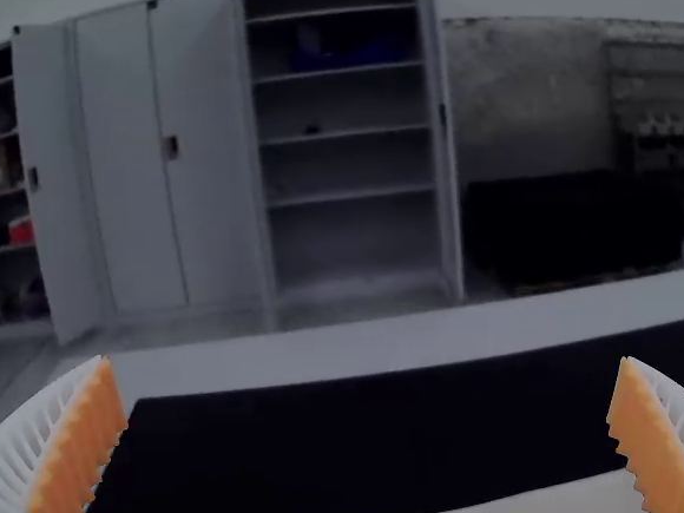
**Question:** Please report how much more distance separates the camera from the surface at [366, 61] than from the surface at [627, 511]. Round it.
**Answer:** About 10 feet

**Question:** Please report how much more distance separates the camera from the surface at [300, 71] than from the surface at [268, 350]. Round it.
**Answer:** About 8 feet

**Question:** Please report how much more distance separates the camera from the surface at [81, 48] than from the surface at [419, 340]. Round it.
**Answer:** About 7 feet

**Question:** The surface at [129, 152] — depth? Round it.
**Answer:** About 11 feet

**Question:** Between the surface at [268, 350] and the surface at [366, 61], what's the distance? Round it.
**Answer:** About 9 feet

